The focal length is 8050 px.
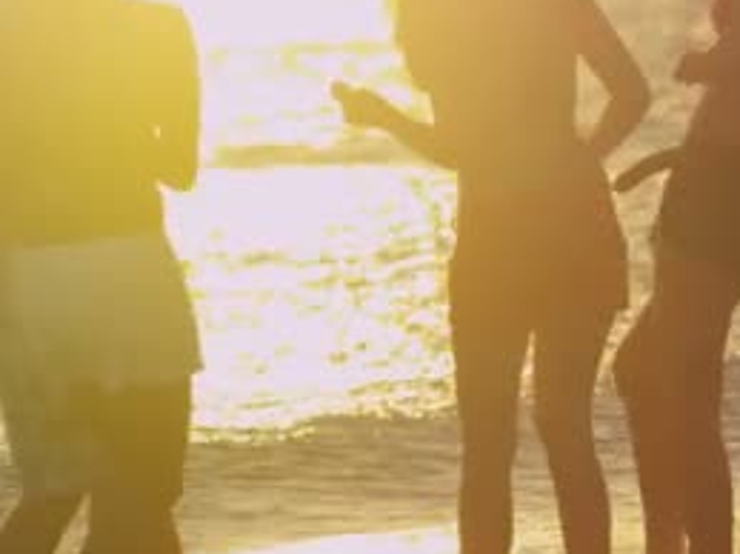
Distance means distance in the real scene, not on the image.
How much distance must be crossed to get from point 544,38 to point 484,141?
277mm

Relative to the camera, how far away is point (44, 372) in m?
16.3

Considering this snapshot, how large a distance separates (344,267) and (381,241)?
4.91m

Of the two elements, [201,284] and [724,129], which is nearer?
[724,129]

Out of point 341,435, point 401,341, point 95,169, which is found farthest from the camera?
point 401,341

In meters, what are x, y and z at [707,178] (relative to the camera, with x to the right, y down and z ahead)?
(0.71, -0.21, 17.04)

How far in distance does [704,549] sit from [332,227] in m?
43.7

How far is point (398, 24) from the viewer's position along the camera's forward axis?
17.5 meters

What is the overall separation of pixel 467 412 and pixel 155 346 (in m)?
1.51

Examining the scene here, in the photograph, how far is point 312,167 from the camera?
79935 mm

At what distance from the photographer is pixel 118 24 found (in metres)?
16.3

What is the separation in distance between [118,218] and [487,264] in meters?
1.30

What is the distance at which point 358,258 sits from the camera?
54.1 meters

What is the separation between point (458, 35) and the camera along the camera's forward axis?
17354 mm

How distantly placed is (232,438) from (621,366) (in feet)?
51.7

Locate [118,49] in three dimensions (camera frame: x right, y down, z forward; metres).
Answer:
(-0.51, -0.46, 16.28)

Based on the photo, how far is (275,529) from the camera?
27699mm

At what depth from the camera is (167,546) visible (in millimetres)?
16837

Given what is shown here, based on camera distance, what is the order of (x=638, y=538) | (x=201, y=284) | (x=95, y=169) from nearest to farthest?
(x=95, y=169), (x=638, y=538), (x=201, y=284)

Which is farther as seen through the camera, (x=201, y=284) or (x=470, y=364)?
(x=201, y=284)

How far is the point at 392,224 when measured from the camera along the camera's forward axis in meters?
60.8

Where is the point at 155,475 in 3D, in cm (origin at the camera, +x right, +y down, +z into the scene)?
(-44, 41, 1648)

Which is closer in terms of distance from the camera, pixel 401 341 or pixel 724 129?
pixel 724 129
